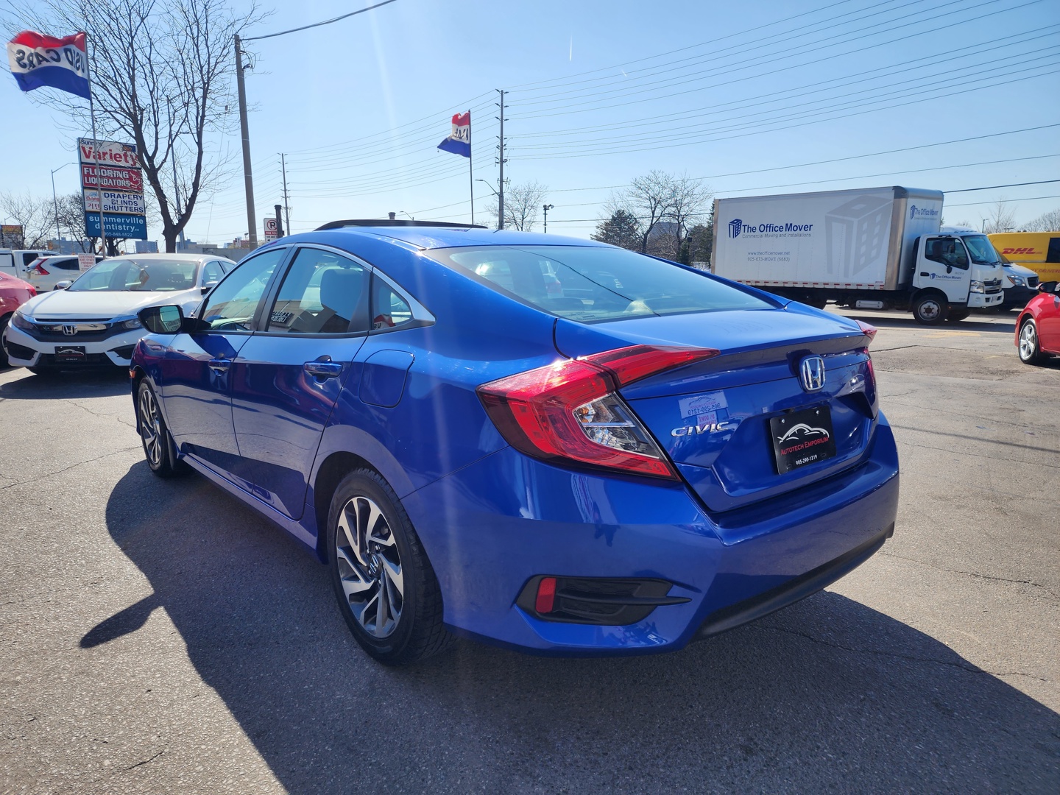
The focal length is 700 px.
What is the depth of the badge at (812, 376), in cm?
189.6
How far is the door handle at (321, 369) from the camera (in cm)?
222.4
